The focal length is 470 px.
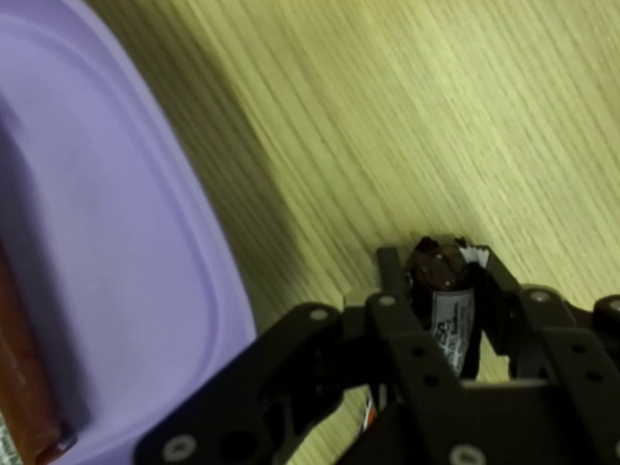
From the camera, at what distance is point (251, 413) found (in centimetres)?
8.8

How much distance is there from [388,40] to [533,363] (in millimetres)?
111

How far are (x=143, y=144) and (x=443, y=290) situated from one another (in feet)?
0.357

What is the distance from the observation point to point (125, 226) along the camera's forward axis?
0.547 ft

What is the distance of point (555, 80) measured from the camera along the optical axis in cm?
15.8

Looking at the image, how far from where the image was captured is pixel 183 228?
16.7 cm

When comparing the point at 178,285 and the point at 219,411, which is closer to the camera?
the point at 219,411

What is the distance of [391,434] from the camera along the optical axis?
0.265 ft

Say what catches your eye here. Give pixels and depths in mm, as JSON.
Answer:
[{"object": "dark-wrapped candy bar", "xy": [452, 316], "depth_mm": 145}]

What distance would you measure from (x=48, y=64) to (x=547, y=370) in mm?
166

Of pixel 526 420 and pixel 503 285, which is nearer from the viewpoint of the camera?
pixel 526 420

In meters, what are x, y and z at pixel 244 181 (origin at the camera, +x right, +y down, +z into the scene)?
(-0.022, -0.018, 0.166)

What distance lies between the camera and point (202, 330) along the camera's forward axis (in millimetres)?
175

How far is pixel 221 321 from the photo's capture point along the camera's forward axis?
17.3 centimetres

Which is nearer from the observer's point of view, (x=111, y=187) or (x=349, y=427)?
(x=111, y=187)

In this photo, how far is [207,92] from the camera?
159 mm

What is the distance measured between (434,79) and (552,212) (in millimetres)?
66

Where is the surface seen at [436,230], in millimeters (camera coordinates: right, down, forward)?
(47, -1, 170)
